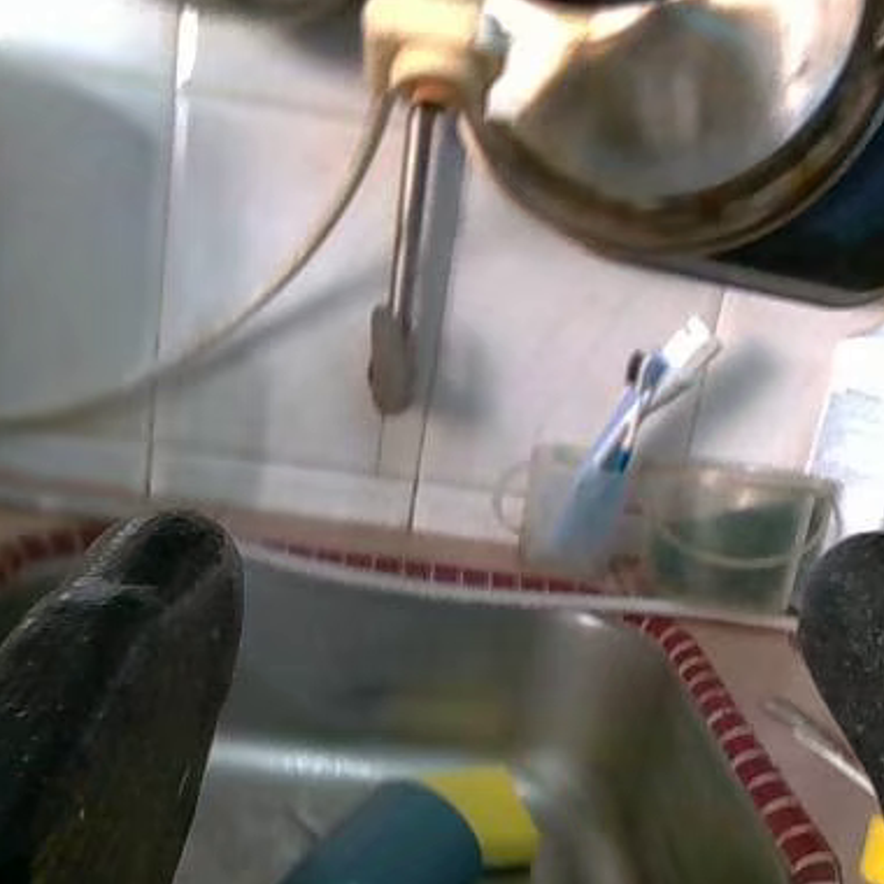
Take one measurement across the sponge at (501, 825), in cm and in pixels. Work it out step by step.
Real size ≈ 7.8 cm
Edges: (459, 770), (530, 862)
Size in pixels = √((530 - 459)² + (862 - 770)²) = 116 px
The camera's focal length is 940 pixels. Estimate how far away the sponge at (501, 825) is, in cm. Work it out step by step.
Distance = focal length · real size / size in pixels = 940 · 7.8 / 116 = 63.2 cm
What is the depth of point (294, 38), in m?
0.611
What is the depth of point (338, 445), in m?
0.683
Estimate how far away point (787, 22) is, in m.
0.524
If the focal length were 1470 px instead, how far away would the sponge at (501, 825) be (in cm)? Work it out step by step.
Distance = focal length · real size / size in pixels = 1470 · 7.8 / 116 = 98.8 cm
